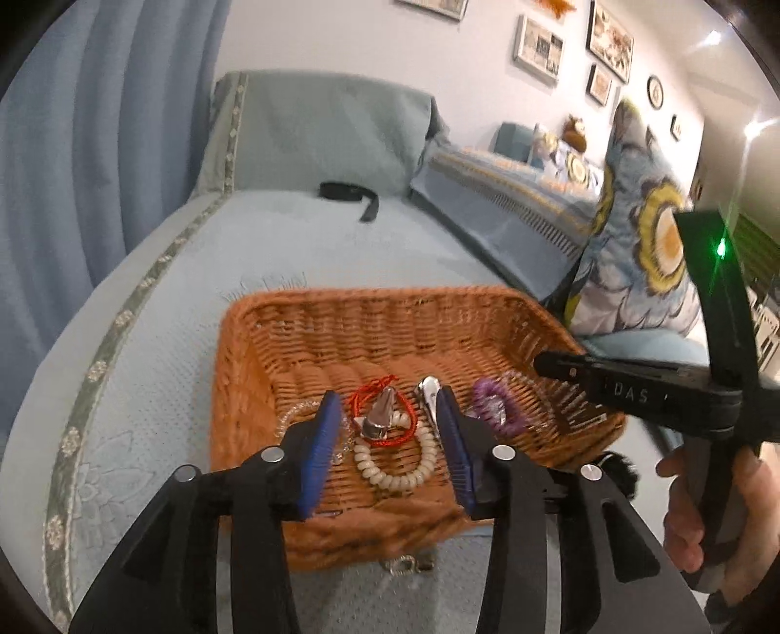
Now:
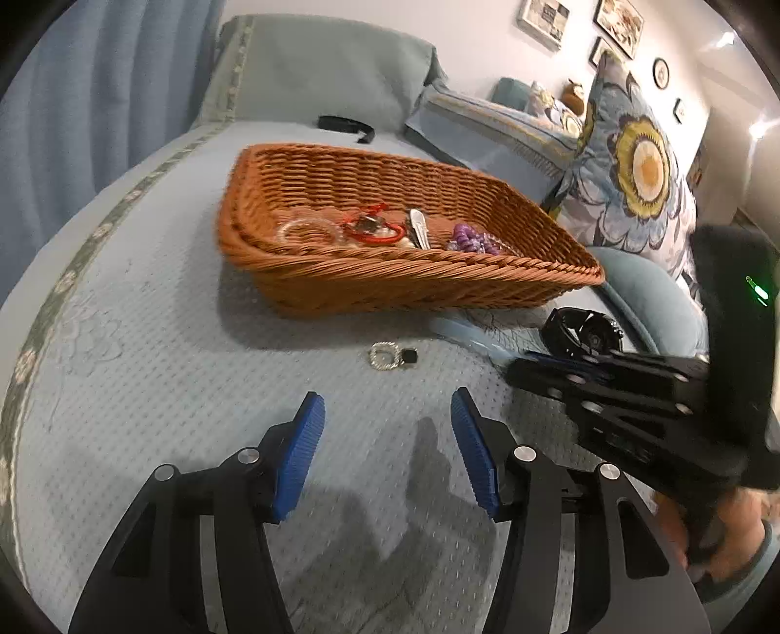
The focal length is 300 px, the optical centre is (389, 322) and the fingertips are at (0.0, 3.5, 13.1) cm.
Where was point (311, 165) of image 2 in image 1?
[308, 317]
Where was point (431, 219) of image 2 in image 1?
[445, 360]
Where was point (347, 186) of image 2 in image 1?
[351, 336]
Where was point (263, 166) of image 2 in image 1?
[254, 327]
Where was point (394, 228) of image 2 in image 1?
[406, 408]
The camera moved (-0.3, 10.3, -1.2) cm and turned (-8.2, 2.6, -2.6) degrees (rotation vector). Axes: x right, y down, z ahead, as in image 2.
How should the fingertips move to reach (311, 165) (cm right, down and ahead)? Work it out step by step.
Match in image 1: (308, 317)
Lens distortion: too large to triangulate
Estimated depth: about 24.2 cm
Right of the camera: about -7.2 cm
Down from the camera: about -14.4 cm
From the fingertips = (right, down, depth) - fingertips = (-7.2, -14.4, 24.2) - (0.0, 3.5, 13.1) = (-7.2, -17.9, 11.1) cm
Between the fingers? no
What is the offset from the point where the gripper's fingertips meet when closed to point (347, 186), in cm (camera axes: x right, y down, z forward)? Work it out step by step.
Match in image 1: (351, 336)
Lens distortion: too large to triangulate
Estimated depth: about 26.2 cm
Right of the camera: about -4.0 cm
Down from the camera: about -12.9 cm
From the fingertips = (right, down, depth) - fingertips = (-4.0, -12.9, 26.2) - (0.0, 3.5, 13.1) = (-4.0, -16.4, 13.1) cm
Between the fingers? no
